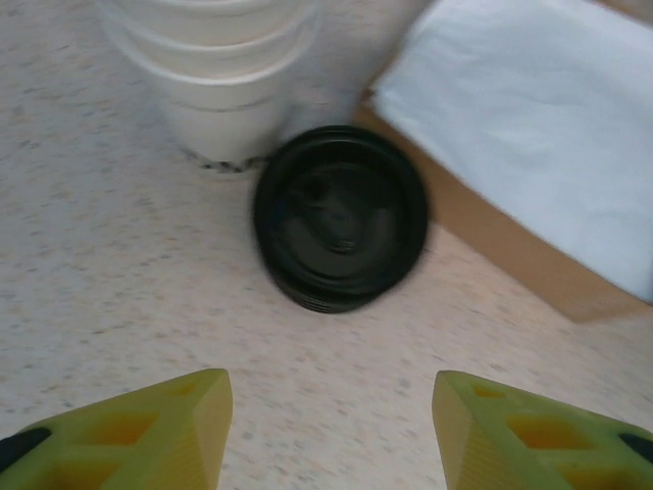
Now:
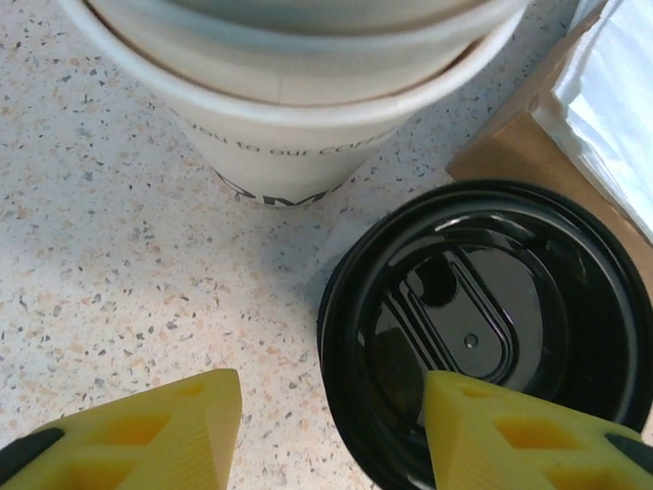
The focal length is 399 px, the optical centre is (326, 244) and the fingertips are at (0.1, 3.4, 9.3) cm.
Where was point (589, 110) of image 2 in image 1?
[397, 96]
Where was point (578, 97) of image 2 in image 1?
[391, 90]
